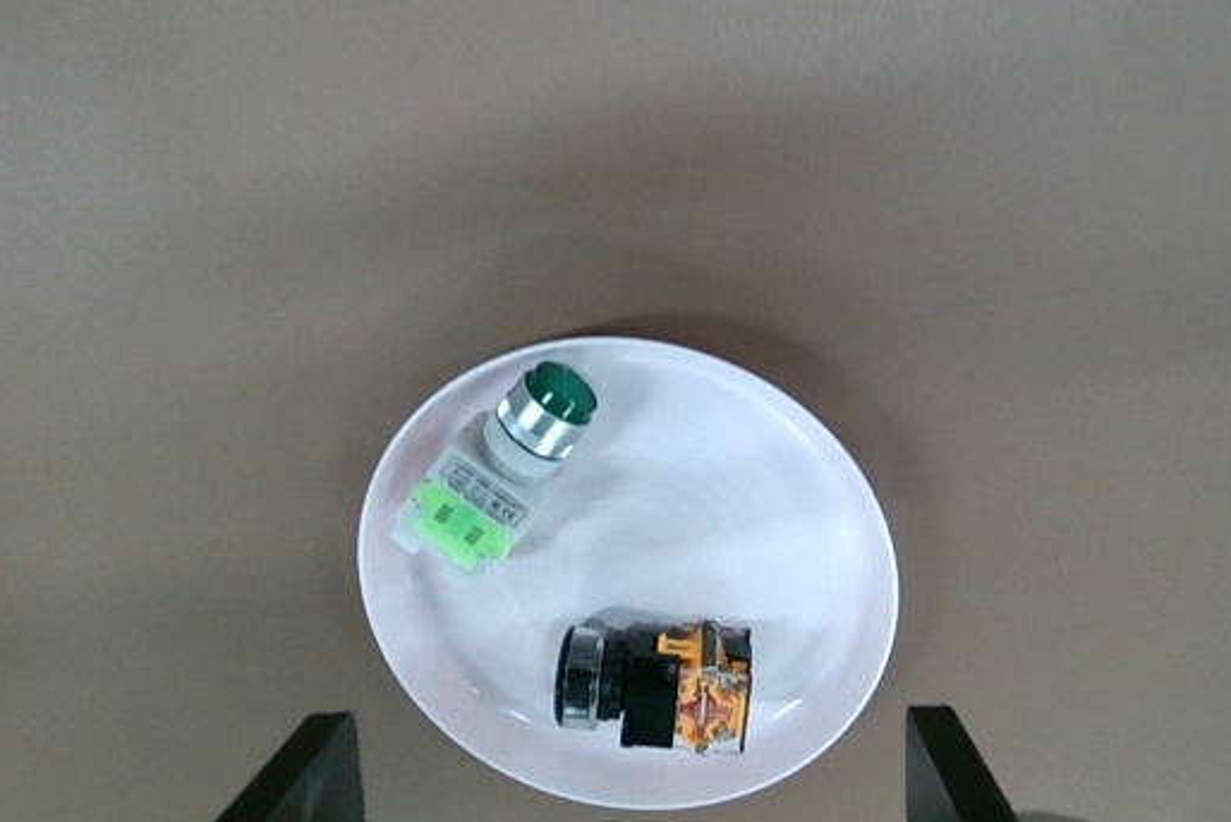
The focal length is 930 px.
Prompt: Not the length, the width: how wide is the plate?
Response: Roughly 18.4cm.

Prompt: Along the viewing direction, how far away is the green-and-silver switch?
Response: Roughly 28.9cm.

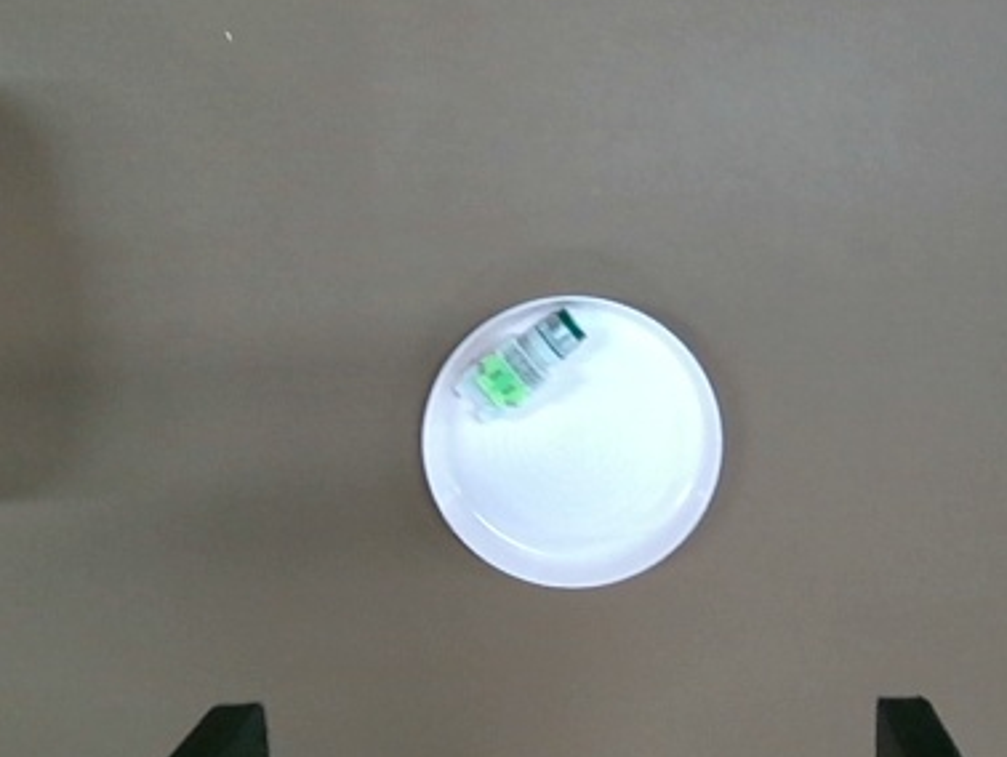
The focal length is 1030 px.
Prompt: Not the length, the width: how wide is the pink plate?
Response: Roughly 18.7cm.

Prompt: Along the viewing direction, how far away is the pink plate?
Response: Roughly 66.0cm.

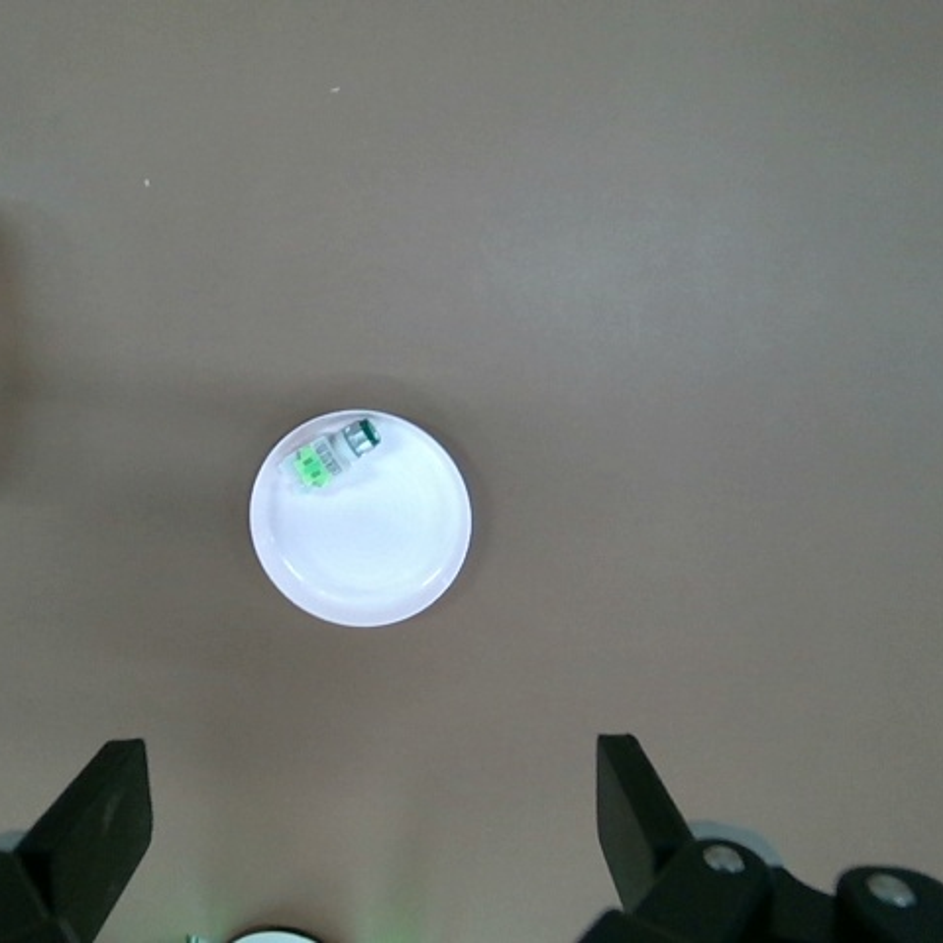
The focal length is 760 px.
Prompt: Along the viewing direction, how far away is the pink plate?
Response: Roughly 65.2cm.

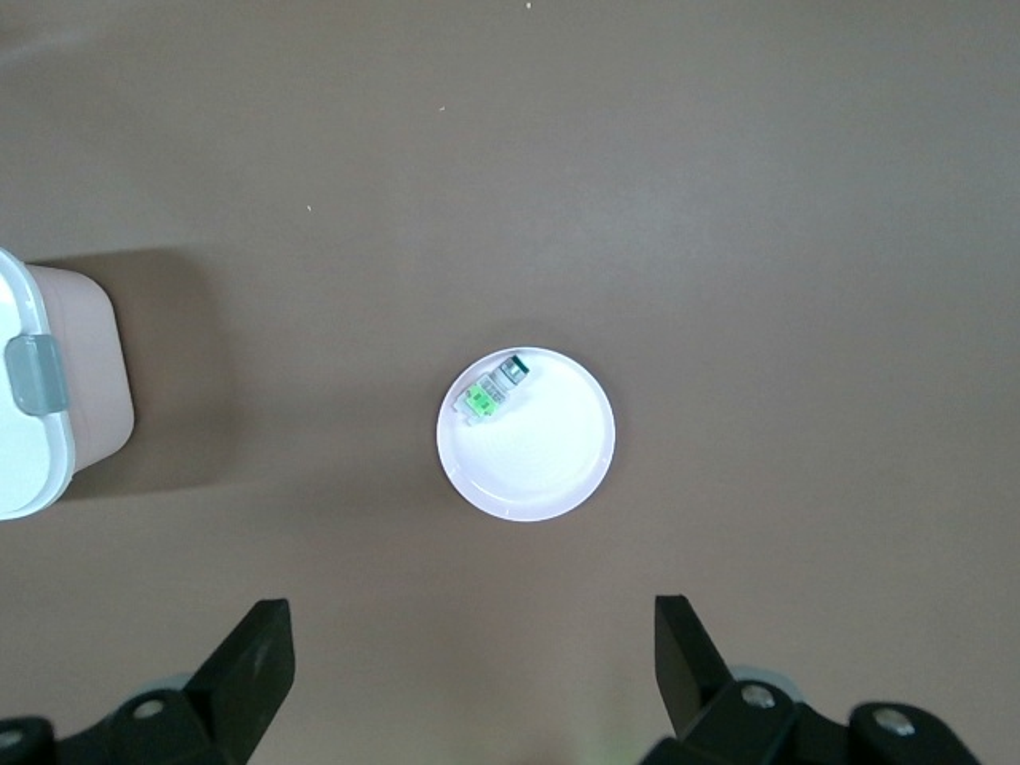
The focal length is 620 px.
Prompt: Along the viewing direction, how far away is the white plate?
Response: Roughly 65.9cm.

